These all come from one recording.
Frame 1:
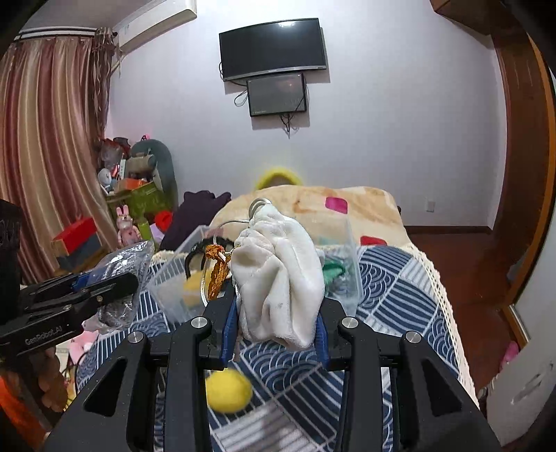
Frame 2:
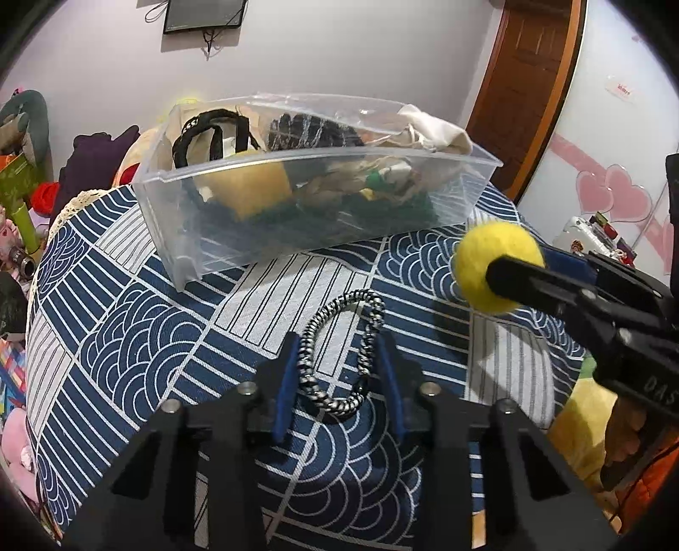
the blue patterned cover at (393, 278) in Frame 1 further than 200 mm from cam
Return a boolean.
True
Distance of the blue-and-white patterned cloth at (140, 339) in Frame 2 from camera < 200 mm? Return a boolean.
True
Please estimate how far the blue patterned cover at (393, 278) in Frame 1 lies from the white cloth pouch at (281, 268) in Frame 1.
distance from the blue patterned cover at (393, 278) in Frame 1 to the white cloth pouch at (281, 268) in Frame 1 is roughly 234 mm
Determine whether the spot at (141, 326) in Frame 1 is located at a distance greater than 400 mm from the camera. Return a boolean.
False
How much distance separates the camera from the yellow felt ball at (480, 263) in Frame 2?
The camera is separated from the yellow felt ball at (480, 263) in Frame 2 by 111 mm.
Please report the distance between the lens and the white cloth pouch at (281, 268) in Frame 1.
The white cloth pouch at (281, 268) in Frame 1 has a depth from the camera of 93 mm.
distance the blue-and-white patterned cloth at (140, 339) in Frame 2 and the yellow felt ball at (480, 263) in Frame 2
The yellow felt ball at (480, 263) in Frame 2 lies at a distance from the blue-and-white patterned cloth at (140, 339) in Frame 2 of about 183 mm.
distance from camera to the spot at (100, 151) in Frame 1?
Measured from the camera, the spot at (100, 151) in Frame 1 is 1434 mm away.
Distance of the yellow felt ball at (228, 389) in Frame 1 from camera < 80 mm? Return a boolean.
False
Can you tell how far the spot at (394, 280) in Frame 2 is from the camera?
The depth of the spot at (394, 280) in Frame 2 is 166 mm.
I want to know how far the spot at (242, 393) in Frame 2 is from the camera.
The spot at (242, 393) in Frame 2 sits 73 mm from the camera.
